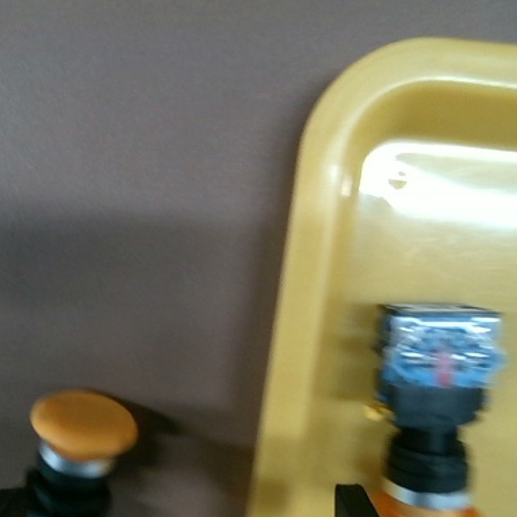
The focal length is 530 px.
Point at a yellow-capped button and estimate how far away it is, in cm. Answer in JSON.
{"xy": [84, 425], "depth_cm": 19.1}
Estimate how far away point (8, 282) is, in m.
0.207
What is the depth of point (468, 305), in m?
0.190
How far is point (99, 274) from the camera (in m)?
0.203
